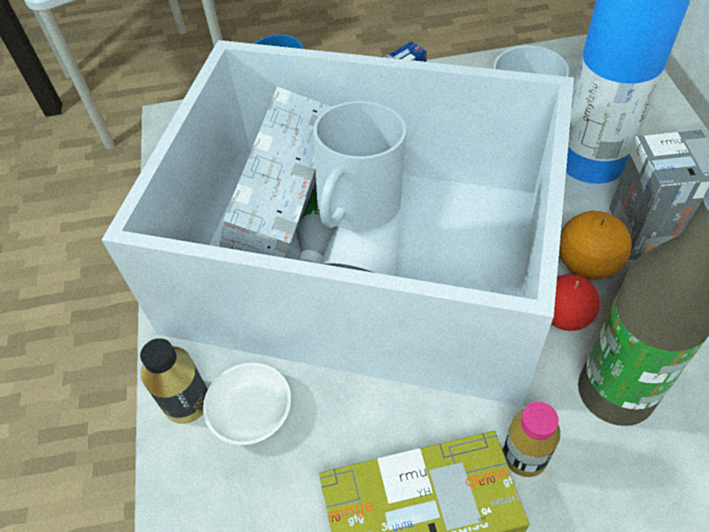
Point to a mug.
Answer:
(359, 176)

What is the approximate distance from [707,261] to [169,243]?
43.4cm

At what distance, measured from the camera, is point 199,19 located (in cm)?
222.0

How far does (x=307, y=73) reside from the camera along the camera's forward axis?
765 millimetres

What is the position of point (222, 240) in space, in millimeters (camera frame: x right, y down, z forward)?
(-138, -27, 702)

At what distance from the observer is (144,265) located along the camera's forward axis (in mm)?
625

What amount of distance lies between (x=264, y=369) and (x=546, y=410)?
11.13 inches

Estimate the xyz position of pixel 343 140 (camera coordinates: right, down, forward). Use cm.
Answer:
(-1.1, -12.9, 69.0)

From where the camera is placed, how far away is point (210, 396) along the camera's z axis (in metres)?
0.68

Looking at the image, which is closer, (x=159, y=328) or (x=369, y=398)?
(x=369, y=398)

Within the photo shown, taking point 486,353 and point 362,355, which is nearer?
point 486,353

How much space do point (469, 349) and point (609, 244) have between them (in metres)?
0.21

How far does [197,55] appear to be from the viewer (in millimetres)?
2104

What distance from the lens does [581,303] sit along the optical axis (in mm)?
676

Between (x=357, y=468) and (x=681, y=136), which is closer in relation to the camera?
(x=357, y=468)

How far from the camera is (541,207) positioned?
0.67 m

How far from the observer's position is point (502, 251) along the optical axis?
2.559 ft

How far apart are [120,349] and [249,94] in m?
0.87
